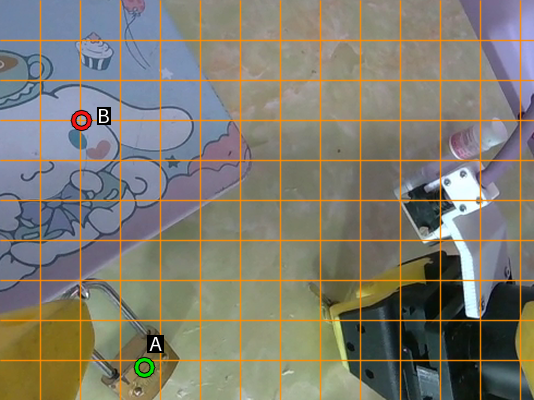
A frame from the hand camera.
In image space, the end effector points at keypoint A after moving down.
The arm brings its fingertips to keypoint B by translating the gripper 86 millimetres to the left, 7 millimetres up and 80 millimetres forward.
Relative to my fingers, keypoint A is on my left.
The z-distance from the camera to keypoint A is 197 millimetres.
